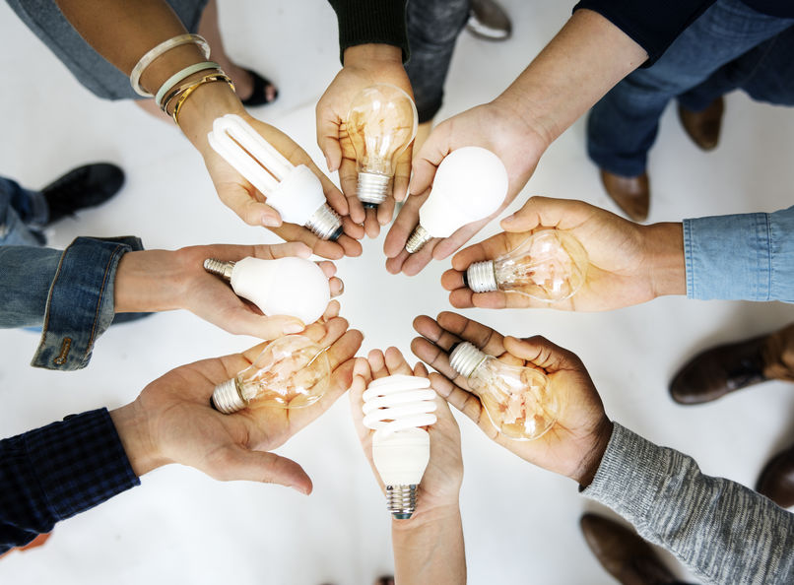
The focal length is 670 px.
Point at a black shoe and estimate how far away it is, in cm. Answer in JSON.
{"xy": [82, 189], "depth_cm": 146.2}
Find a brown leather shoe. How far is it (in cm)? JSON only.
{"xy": [719, 371], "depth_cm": 141.8}
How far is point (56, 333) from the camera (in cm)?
100.2
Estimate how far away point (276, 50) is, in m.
1.581
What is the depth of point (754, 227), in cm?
102.9
